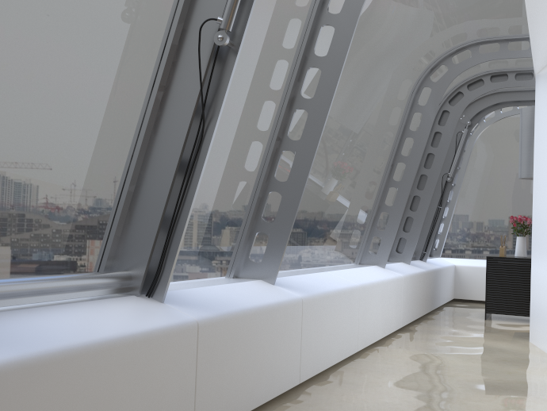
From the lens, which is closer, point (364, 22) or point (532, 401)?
point (532, 401)

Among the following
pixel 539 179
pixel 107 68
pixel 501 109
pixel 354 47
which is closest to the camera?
pixel 107 68

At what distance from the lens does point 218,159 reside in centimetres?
420

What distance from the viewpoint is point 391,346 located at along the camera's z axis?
22.8 feet

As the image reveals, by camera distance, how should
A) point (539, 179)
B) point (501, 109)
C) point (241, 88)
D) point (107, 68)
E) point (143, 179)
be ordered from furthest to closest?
point (501, 109) → point (539, 179) → point (241, 88) → point (143, 179) → point (107, 68)

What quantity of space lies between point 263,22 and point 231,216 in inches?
49.4

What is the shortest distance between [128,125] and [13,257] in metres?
0.83

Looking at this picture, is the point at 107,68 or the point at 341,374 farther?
the point at 341,374

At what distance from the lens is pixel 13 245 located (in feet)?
9.13

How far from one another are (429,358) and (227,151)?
3176 mm

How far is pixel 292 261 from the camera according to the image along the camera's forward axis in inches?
238

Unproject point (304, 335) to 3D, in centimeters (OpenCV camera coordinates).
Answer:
(21, 88, 483)

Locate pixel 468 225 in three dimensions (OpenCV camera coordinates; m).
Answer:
(3.42, 0.35, 12.59)

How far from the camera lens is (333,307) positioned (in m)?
5.46

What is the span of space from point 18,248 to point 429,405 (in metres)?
2.90

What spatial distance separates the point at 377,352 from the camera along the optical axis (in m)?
6.54

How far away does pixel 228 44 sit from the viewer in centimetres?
329

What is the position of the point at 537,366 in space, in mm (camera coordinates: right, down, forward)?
(2271, 1389, 6220)

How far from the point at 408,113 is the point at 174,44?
5.13 meters

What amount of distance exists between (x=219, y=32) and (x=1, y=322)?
1616 mm

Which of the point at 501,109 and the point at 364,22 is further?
the point at 501,109

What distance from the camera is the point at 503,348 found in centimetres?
717

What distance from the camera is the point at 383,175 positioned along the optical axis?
7.99 metres
